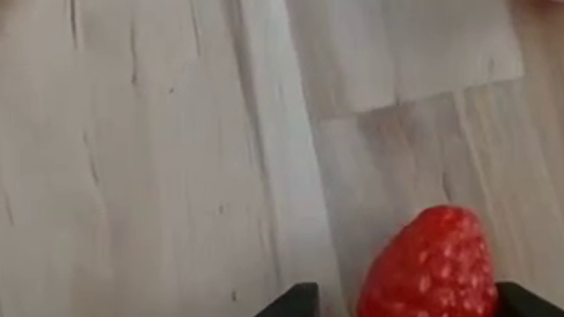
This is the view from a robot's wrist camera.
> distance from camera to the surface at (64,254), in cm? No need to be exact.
12 cm
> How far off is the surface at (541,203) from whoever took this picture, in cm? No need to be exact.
11 cm
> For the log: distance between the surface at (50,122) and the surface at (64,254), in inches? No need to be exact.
1 in
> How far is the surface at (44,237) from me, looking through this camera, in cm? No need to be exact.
13 cm
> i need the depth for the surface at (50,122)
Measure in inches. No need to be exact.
5 in
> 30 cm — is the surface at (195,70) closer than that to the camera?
yes
